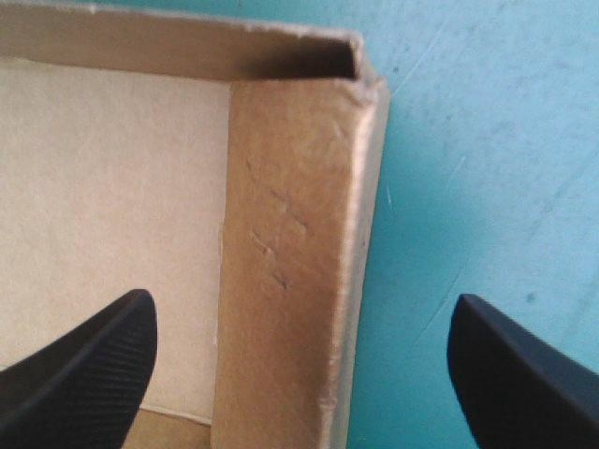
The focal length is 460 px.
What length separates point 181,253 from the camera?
236 mm

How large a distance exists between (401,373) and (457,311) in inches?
4.77

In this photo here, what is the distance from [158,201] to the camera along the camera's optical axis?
23.3 centimetres

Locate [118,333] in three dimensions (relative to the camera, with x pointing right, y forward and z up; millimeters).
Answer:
(-38, 99, -28)

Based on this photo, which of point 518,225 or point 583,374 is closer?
point 583,374

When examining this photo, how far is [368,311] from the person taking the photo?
0.732 feet

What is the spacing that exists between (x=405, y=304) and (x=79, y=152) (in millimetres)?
179

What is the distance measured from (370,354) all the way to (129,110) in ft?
0.550

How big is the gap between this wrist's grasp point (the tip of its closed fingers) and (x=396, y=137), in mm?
114

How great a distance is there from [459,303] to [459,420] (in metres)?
0.135

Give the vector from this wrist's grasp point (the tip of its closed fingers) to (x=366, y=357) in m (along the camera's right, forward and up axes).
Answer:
(0.032, 0.104, -0.044)

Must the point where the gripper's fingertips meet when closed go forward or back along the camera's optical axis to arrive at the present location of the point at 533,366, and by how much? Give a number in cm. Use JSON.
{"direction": "back", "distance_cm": 3.7}

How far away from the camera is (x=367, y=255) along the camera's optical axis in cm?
21.9

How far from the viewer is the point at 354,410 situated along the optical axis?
0.232 m

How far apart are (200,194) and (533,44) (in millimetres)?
161

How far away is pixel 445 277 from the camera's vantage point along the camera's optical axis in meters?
0.213

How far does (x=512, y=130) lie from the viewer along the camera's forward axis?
0.197m

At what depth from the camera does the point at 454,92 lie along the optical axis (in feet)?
0.654

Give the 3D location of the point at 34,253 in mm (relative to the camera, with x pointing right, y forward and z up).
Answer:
(-142, 252, -28)

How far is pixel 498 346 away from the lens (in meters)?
0.096

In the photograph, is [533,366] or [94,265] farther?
[94,265]

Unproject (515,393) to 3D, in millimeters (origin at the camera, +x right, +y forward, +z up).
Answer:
(42, 90, -37)

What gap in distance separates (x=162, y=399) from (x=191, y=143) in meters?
0.140

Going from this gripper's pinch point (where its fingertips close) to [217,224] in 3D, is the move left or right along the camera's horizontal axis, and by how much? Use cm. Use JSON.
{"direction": "left", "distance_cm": 4.1}
